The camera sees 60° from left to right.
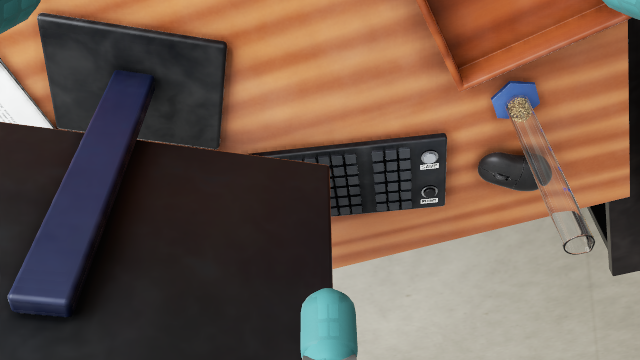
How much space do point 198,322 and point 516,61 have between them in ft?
1.50

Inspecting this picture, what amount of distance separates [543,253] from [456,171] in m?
1.52

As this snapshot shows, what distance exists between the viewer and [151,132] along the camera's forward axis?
757mm

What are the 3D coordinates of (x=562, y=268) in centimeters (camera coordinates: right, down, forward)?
(97.1, 35.4, 222.6)

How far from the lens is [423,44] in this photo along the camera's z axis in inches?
26.84

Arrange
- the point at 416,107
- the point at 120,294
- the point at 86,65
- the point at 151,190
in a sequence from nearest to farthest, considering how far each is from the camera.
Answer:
the point at 120,294 → the point at 151,190 → the point at 86,65 → the point at 416,107

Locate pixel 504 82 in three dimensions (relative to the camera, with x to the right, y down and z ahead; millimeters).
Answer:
(239, -126, 721)

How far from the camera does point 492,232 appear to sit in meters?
2.07

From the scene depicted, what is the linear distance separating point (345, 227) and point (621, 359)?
2461 millimetres

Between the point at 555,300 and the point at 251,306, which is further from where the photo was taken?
the point at 555,300

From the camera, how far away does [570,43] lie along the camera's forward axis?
24.86 inches

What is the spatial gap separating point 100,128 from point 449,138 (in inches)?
18.07

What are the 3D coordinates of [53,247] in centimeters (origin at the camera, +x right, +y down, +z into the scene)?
(-23.2, 5.9, 48.5)

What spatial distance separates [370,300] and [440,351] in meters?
0.56

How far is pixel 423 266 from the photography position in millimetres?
2212

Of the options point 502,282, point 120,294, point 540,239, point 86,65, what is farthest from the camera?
point 502,282

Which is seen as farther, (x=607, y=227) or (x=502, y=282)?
(x=502, y=282)

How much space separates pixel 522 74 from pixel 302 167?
31.0cm

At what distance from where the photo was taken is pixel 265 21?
65.9cm

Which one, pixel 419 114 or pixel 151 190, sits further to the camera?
pixel 419 114

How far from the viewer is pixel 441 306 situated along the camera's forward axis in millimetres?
2408

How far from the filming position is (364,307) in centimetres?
241.0

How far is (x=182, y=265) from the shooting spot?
0.53 meters
